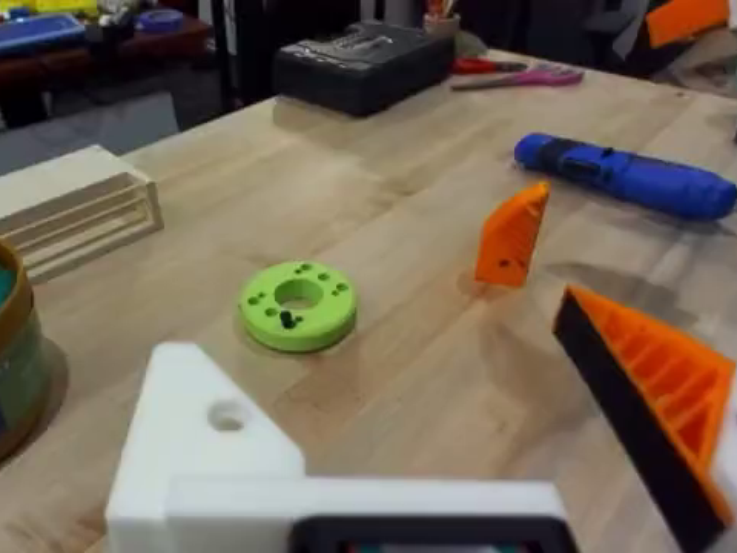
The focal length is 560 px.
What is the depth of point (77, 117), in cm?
150.0
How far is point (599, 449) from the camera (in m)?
0.34
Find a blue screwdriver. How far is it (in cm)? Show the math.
Pixel: (676, 189)
Endpoints: (635, 201), (645, 157)
Apparent size = sqrt((645 - 635)^2 + (201 - 157)^2) = 45 px
True size ≈ 4.3 cm
Distance from the camera = focal length * true size / apparent size = 560 * 4.3 / 45 = 53.5 cm
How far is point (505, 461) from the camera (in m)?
0.33
